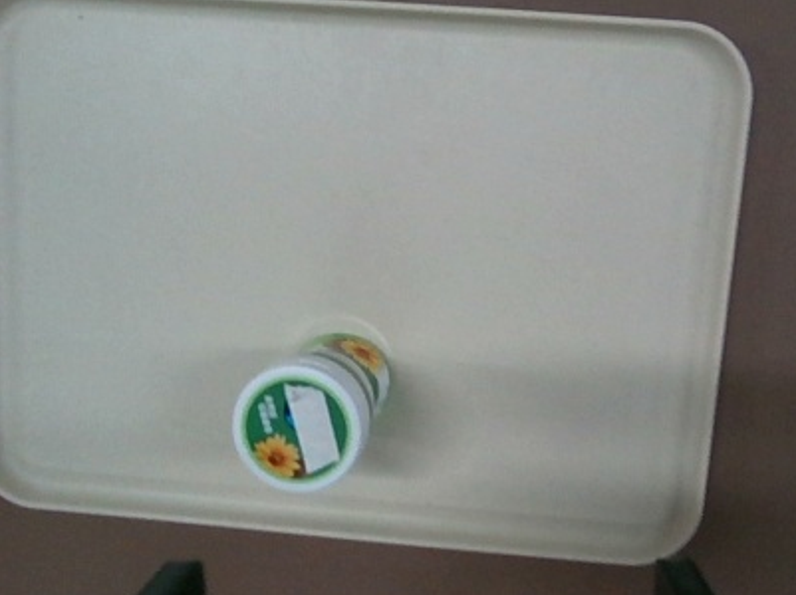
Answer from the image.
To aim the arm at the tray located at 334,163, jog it 6.4 centimetres left and 9.3 centimetres up.
